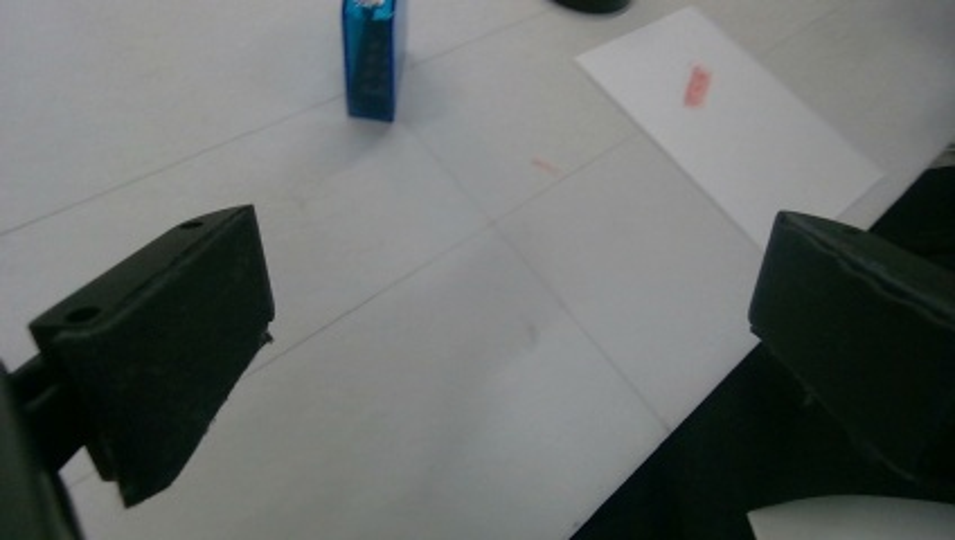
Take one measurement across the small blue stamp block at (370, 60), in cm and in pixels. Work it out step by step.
Physical size: about 2.1 cm
Endpoints: (343, 60), (395, 60)
Apparent size = 395 - 343 = 52 px
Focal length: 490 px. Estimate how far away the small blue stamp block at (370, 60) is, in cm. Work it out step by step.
Distance from the camera = focal length * physical size / apparent size = 490 * 2.1 / 52 = 19.8 cm
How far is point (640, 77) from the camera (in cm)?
26.4
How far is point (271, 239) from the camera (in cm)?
18.7
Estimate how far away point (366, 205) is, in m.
0.20
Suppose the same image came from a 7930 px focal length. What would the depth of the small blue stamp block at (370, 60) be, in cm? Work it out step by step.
Distance from the camera = focal length * physical size / apparent size = 7930 * 2.1 / 52 = 320.2 cm
